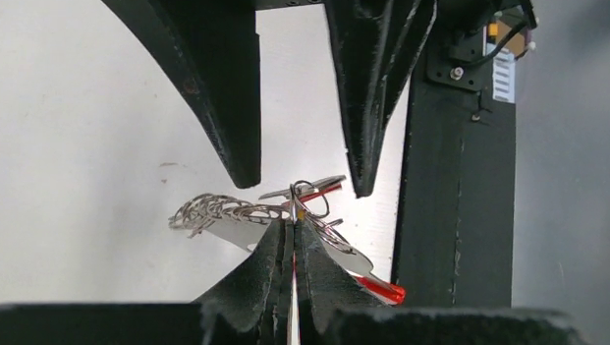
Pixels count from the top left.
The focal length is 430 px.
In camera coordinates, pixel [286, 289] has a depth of 90 mm.
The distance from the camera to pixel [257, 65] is 189 mm.
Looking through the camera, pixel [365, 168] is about 156 mm away.
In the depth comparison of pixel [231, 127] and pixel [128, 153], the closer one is pixel [231, 127].
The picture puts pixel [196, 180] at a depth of 409 mm.
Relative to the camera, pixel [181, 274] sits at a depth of 386 mm.
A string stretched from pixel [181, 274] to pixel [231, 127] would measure 256 mm.
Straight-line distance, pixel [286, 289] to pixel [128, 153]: 354 mm.
